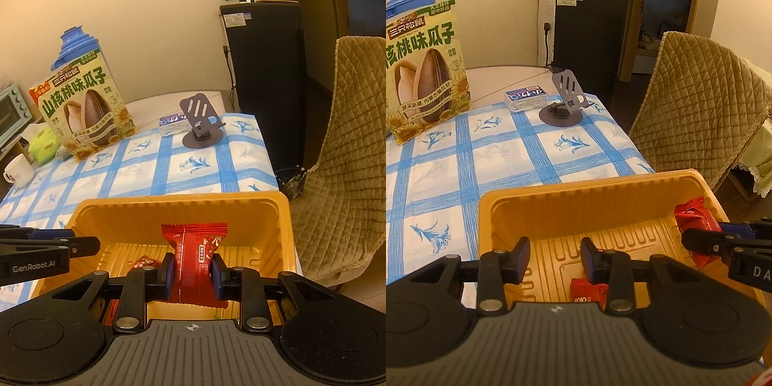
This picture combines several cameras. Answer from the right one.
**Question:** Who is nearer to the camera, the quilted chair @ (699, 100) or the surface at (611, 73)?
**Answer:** The quilted chair @ (699, 100).

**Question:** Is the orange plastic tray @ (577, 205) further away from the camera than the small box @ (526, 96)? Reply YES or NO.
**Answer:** NO.

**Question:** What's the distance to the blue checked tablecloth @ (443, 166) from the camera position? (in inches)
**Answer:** 12.2in.

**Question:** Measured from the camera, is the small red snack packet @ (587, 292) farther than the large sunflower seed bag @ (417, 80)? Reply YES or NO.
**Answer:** NO.

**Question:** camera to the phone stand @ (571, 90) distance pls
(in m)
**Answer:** 0.379m.

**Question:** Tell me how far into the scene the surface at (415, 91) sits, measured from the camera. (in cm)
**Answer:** 29.3cm.

